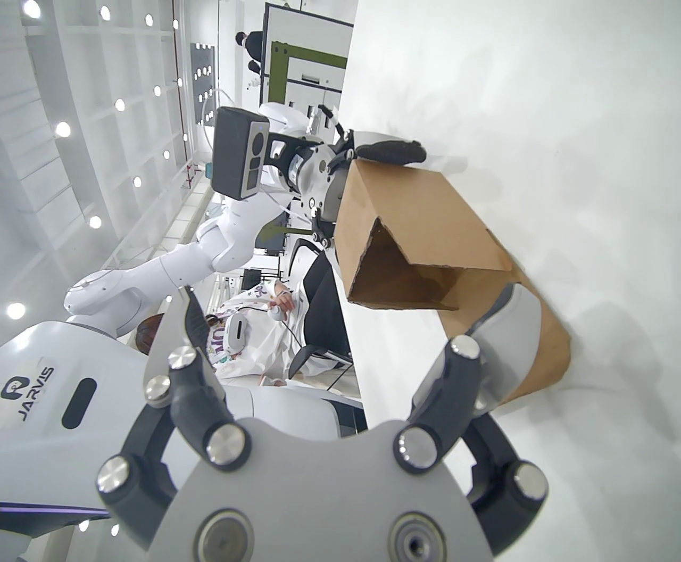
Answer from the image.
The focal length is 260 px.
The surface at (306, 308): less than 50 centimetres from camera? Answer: no
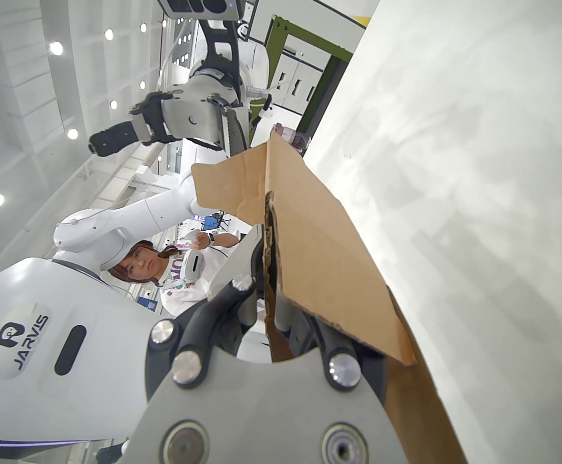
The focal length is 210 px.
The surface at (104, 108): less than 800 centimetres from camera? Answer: yes
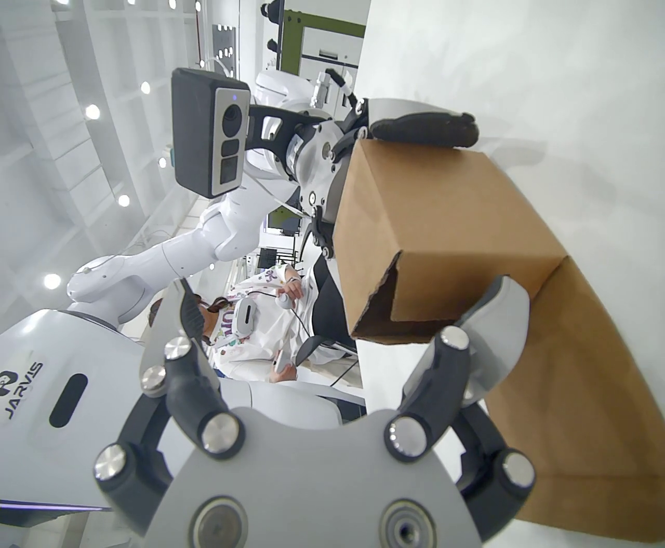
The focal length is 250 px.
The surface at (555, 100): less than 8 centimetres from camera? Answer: no
